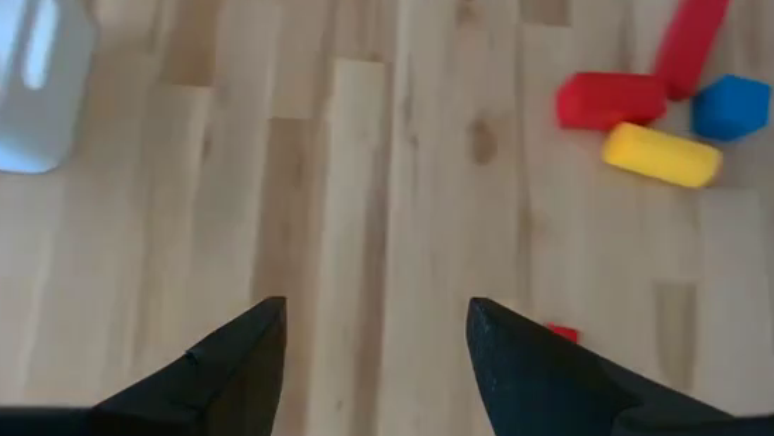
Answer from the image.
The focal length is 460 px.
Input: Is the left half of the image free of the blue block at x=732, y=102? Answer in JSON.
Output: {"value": "yes"}
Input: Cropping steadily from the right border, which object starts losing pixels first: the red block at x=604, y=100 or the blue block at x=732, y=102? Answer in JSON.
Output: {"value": "the blue block"}
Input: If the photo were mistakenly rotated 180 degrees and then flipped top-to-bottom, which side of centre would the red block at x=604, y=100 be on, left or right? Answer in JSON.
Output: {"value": "left"}
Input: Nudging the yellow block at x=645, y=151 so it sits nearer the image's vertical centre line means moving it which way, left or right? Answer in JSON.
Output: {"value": "left"}
